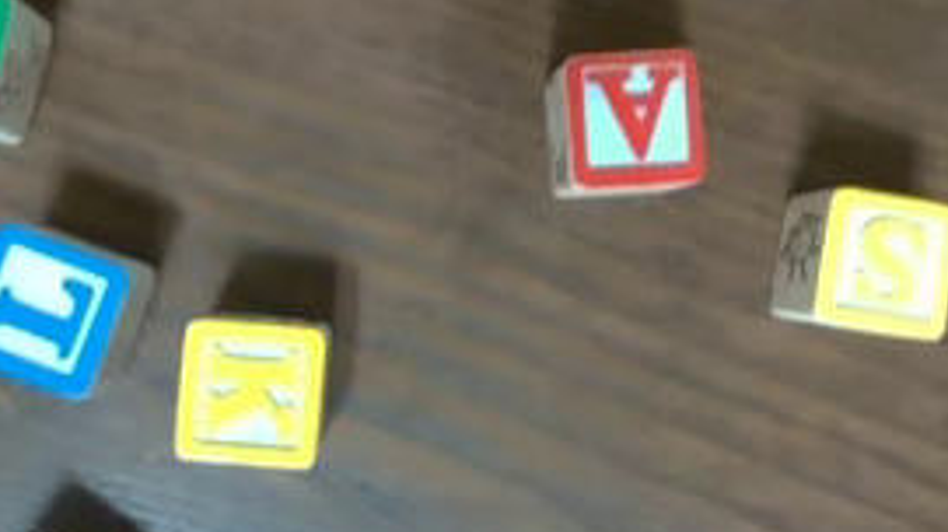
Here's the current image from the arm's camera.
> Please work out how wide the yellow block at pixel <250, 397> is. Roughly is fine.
3 cm
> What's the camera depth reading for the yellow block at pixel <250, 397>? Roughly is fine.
24 cm
